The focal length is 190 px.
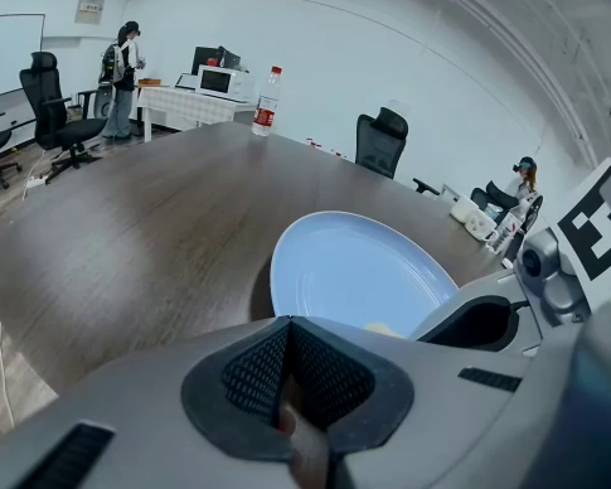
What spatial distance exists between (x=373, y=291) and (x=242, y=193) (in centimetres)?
22.8

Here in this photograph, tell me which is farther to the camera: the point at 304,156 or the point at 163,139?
the point at 304,156

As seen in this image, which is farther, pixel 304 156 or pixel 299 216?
pixel 304 156

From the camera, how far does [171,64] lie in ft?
5.886

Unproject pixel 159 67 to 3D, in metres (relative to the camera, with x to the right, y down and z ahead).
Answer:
(-2.330, -2.847, 1.788)

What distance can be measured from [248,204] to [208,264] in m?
0.120

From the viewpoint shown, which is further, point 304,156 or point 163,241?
point 304,156

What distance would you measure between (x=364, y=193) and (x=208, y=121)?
1671 mm

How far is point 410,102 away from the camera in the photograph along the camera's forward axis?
203.8 cm

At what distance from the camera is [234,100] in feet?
4.532

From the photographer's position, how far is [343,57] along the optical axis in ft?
5.909

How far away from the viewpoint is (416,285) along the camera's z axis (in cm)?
24.4

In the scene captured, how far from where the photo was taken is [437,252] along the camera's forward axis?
1.216 feet

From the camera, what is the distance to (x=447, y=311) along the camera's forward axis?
13.1 cm

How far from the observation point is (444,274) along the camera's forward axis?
242mm

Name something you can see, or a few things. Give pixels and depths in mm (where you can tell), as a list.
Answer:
- water bottle [261,101]
- pale blue plate [369,276]: 230 mm
- sponge [383,330]

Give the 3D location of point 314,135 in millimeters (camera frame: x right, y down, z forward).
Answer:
(144, -1511, 2408)

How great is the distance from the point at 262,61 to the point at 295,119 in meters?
0.962
